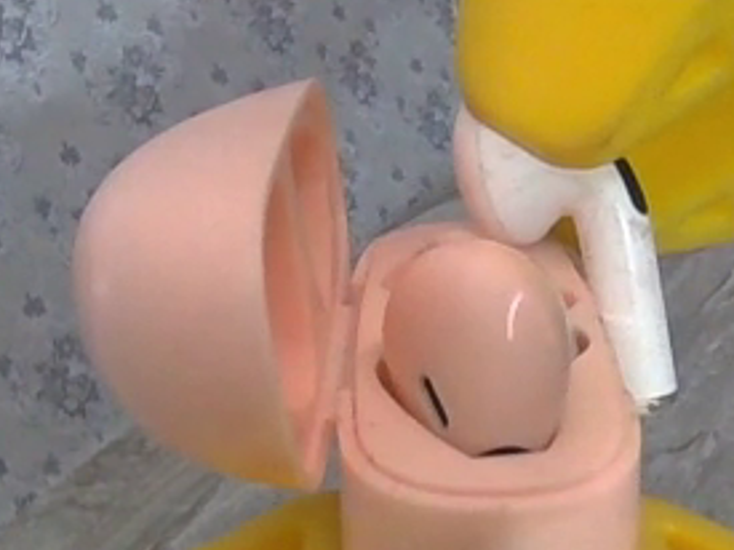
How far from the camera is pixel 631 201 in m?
0.088

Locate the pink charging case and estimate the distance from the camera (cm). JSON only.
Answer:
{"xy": [481, 524], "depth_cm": 6.2}

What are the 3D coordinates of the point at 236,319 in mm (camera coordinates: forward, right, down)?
(69, -8, 3)

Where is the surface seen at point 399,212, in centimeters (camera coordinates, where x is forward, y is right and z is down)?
(78.9, 2.5, -4.8)

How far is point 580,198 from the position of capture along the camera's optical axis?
0.088m

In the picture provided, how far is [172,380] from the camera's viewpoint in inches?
2.82

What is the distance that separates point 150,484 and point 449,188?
13.19 inches

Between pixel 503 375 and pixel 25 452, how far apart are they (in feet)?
1.893

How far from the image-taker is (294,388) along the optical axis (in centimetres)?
7.5

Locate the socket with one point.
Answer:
(580, 335)

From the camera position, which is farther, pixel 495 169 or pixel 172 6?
pixel 172 6

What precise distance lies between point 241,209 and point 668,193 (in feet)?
0.156

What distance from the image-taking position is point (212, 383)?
0.071m

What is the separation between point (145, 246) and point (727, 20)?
4.5cm

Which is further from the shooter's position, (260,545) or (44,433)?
(44,433)

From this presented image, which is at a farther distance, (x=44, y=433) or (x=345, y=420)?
(x=44, y=433)

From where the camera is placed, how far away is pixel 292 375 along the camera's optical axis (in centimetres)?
7.5

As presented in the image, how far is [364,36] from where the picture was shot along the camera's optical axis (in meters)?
0.762

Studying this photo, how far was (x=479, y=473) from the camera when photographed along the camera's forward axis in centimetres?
6.4
